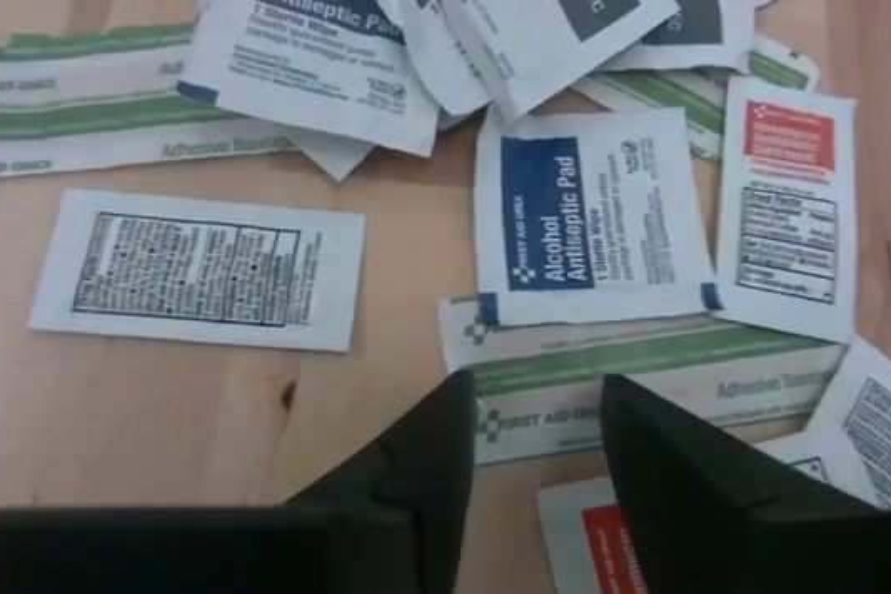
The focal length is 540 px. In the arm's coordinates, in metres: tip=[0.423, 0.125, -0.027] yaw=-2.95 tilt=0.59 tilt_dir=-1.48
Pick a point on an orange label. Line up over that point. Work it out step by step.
Orange label: pixel (618, 574)
Spot straight below the gripper: (541, 393)
Gap right in the image ≈ 0.011 m
Gap up in the image ≈ -0.032 m
Image right, in the arm's axes = (cos(yaw), sin(yaw)) = (cos(-2.95), sin(-2.95)) = (-0.982, -0.190)
Image up, in the arm's axes = (-sin(yaw), cos(yaw)) = (0.190, -0.982)
Move = gap right · image right + gap up · image up = 0.011 · (-0.982, -0.190) + (-0.032) · (0.190, -0.982) = (-0.017, 0.029) m
Target = tip + move = (0.423, 0.125) + (-0.017, 0.029) = (0.406, 0.154) m
Distance to move = √((-0.017)² + 0.029²) = 0.034 m
Lined up already (within 0.02 m)? 0.034 ≥ 0.02, so no
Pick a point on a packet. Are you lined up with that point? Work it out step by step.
Packet: pixel (593, 256)
Spot straight below the gripper: (541, 393)
Gap right in the image ≈ 0.009 m
Gap up in the image ≈ 0.026 m
Image right, in the arm's axes = (cos(yaw), sin(yaw)) = (cos(-2.95), sin(-2.95)) = (-0.982, -0.190)
Image up, in the arm's axes = (-sin(yaw), cos(yaw)) = (0.190, -0.982)
Move = gap right · image right + gap up · image up = 0.009 · (-0.982, -0.190) + 0.026 · (0.190, -0.982) = (-0.004, -0.027) m
Target = tip + move = (0.423, 0.125) + (-0.004, -0.027) = (0.419, 0.098) m
Distance to move = √((-0.004)² + (-0.027)²) = 0.027 m
Lined up (within 0.02 m)? 0.027 ≥ 0.02, so no
